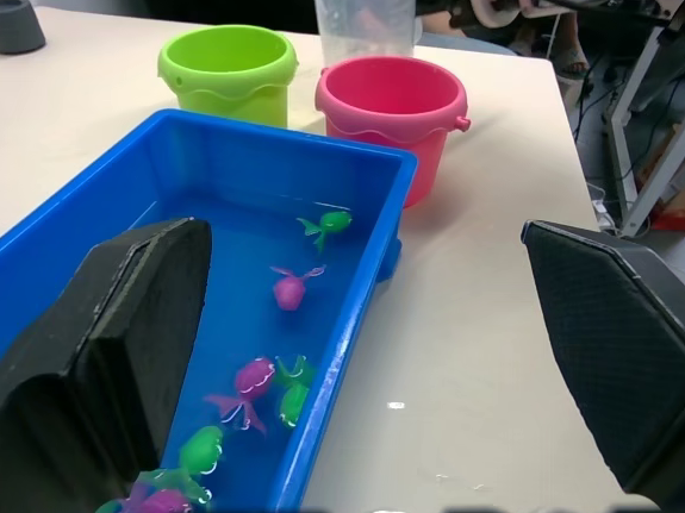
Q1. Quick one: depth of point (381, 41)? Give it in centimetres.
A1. around 42.9 cm

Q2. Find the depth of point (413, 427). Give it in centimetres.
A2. around 26.0 cm

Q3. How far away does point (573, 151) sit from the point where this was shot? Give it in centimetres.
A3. around 49.0 cm

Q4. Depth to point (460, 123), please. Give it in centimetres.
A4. around 34.7 cm

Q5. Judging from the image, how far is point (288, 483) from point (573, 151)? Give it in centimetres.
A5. around 45.9 cm

